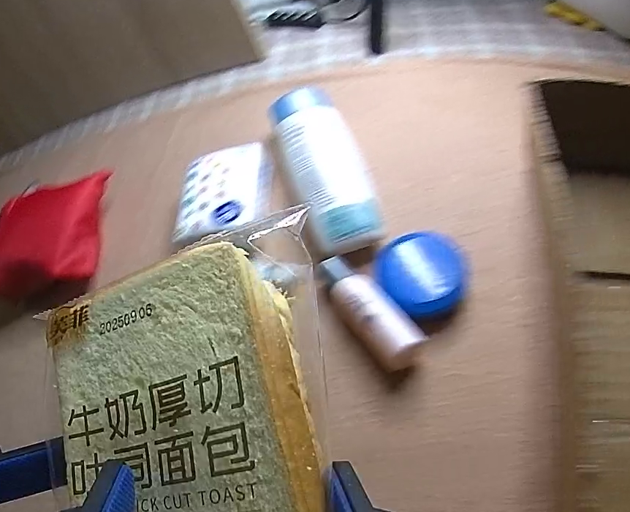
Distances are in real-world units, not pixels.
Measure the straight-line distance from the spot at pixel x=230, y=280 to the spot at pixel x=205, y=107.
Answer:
333 mm.
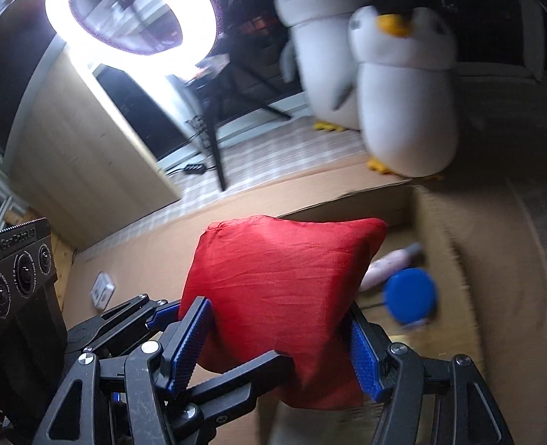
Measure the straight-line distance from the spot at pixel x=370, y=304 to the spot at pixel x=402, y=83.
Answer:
207 mm.
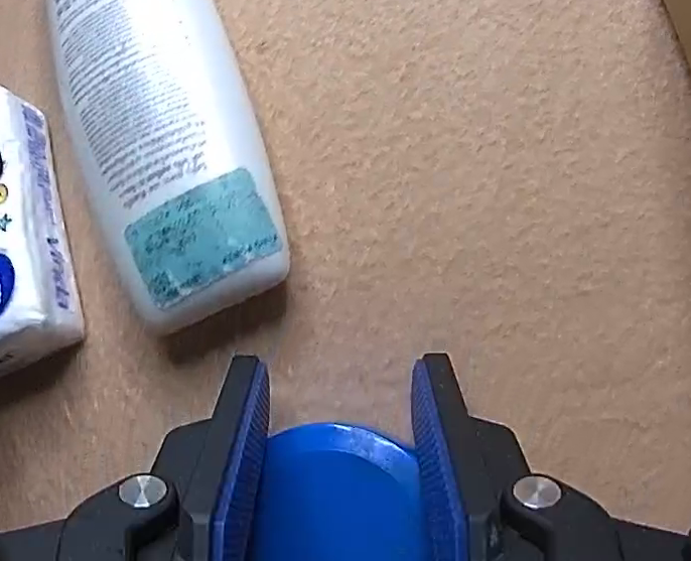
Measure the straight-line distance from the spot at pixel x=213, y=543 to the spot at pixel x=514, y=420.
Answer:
70 mm.
